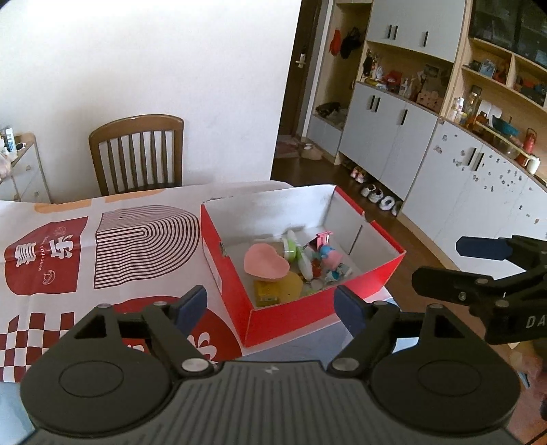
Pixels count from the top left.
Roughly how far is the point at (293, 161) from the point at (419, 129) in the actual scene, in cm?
About 136.4 cm
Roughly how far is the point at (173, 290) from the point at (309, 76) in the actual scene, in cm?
About 304.2 cm
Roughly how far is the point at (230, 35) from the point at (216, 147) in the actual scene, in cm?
About 58.3 cm
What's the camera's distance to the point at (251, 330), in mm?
About 298 mm
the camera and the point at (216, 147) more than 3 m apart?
No
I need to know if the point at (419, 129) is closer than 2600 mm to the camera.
Yes
